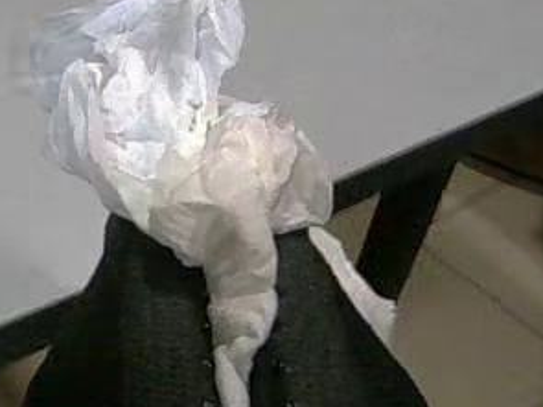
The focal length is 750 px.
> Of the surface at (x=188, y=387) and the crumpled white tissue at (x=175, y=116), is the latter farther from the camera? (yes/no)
Yes
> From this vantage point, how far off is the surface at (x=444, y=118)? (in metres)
0.276 metres
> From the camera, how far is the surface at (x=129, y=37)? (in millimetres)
89 millimetres
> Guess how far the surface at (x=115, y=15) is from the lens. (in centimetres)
9.4 centimetres
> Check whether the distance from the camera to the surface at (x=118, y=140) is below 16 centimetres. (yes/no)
Yes
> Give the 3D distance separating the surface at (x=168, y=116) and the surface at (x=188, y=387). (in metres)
0.032 metres
